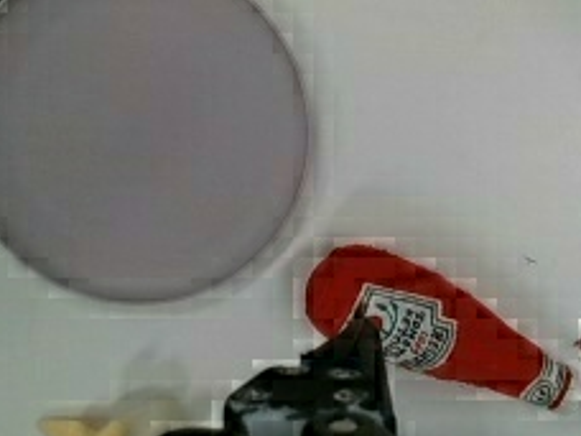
Q1. Where in the image can you see the ketchup? If something is missing from the image, reply "unknown".
A1. 439,332

Q2. Distance, the spot at pixel 212,113 to the spot at pixel 569,121? (in centimeters) Roughly is fine.
A2. 26

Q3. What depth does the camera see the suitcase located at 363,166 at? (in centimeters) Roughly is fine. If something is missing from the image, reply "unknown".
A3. unknown

Q4. Estimate how far from the lens the spot at pixel 355,246 is. (in centimeters) Roughly is fine.
A4. 55

